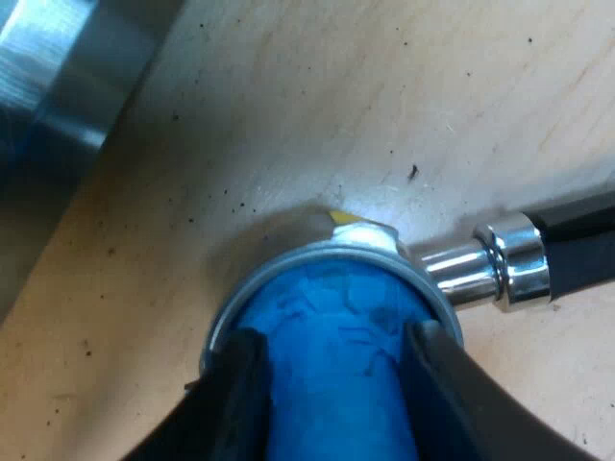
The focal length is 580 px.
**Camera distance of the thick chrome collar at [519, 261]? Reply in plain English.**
It's about 149 millimetres away.

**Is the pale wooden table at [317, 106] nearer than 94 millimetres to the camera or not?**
Nope.

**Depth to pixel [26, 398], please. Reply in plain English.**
162 millimetres.

